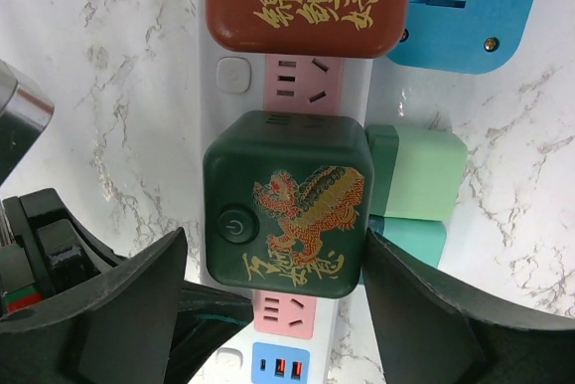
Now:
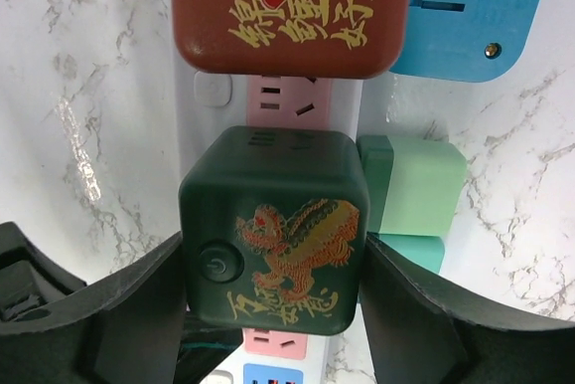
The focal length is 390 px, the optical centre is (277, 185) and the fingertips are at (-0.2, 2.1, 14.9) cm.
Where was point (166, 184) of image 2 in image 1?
[185, 169]
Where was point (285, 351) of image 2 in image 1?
[293, 331]
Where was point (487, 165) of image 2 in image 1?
[488, 156]
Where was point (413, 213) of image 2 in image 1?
[417, 198]
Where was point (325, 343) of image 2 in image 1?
[331, 323]
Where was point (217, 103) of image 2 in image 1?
[238, 90]
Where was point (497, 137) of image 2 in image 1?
[497, 129]
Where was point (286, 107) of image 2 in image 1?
[300, 95]
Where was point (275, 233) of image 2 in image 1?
[288, 197]
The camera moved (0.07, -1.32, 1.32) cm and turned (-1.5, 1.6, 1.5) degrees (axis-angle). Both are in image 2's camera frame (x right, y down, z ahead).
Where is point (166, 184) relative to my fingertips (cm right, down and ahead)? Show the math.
In image 1: (185, 169)
Lens distortion: small
Without the rotation = (185, 169) rotated by (1.5, -1.6, -1.5) degrees = (173, 161)
Shift in y = 161 - 184 = -23 px
Pixels from centre = 161 - 185 = -24 px
Depth = (focal length · move down - pixels from centre · move ahead) / shift = (390 · (-1.32) - (-24) · 1.32) / (-23) = (-514.8 - (-31.68)) / (-23) = -483.12 / (-23) = 21.0 cm
Right of the camera = (x - centre x) · depth / focal length = (166 - 277) · 21.0 / 390 = -6.0 cm
Down from the camera = (y - centre y) · depth / focal length = (184 - 185) · 21.0 / 390 = -0.1 cm
Offset = (right, down, depth) - fingertips = (-6.0, -0.1, 21.0) - (-0.2, 2.1, 14.9) = (-5.8, -2.2, 6.1) cm
Would the fingertips close on that exact spot? no
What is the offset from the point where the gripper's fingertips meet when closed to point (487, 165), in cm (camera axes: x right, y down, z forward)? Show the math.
In image 1: (488, 156)
Lens distortion: small
Without the rotation = (488, 156) rotated by (1.5, -1.6, -1.5) degrees = (474, 141)
Shift in y = 141 - 165 = -24 px
Pixels from centre = 141 - 185 = -44 px
Depth = (focal length · move down - pixels from centre · move ahead) / shift = (390 · (-1.32) - (-44) · 1.32) / (-24) = (-514.8 - (-58.08)) / (-24) = -456.72 / (-24) = 19.0 cm
Right of the camera = (x - centre x) · depth / focal length = (487 - 277) · 19.0 / 390 = 10.2 cm
Down from the camera = (y - centre y) · depth / focal length = (165 - 185) · 19.0 / 390 = -1.0 cm
Offset = (right, down, depth) - fingertips = (10.2, -1.0, 19.0) - (-0.2, 2.1, 14.9) = (10.4, -3.1, 4.1) cm
Would the fingertips close on that exact spot? no
